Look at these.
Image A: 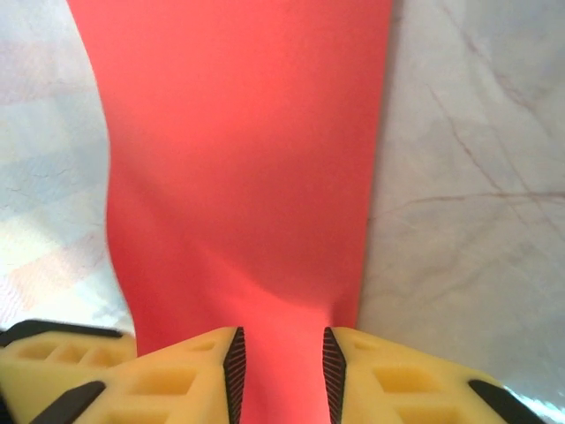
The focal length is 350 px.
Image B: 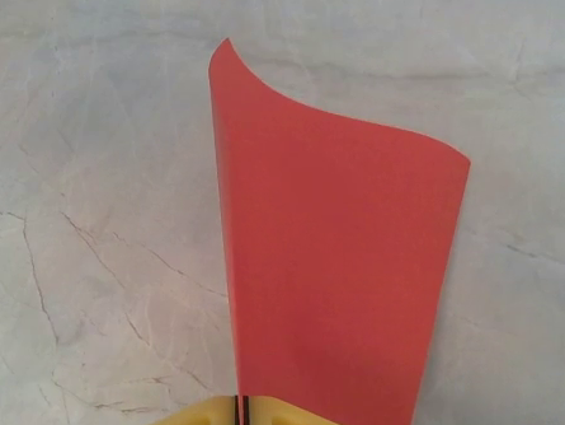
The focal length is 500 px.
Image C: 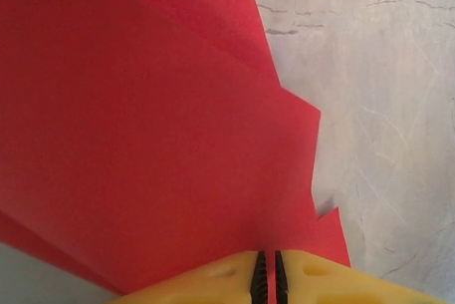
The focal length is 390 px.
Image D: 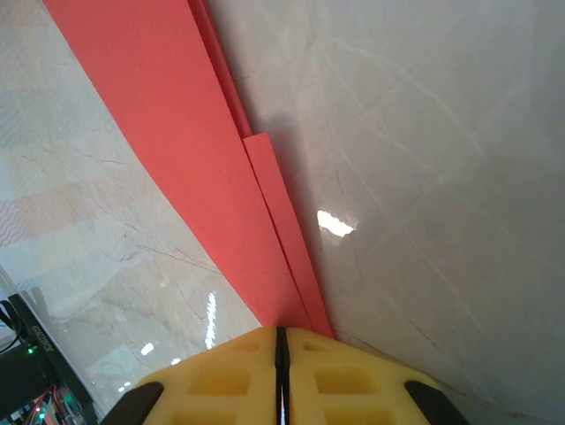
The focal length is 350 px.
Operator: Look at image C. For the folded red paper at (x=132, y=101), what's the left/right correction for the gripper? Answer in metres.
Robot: left by 0.023
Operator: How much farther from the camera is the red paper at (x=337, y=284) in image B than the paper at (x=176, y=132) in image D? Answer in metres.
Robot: 0.056
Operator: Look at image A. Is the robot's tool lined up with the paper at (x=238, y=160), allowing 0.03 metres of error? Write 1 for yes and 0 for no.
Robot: 0
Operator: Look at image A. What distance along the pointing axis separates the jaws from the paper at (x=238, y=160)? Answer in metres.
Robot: 0.020
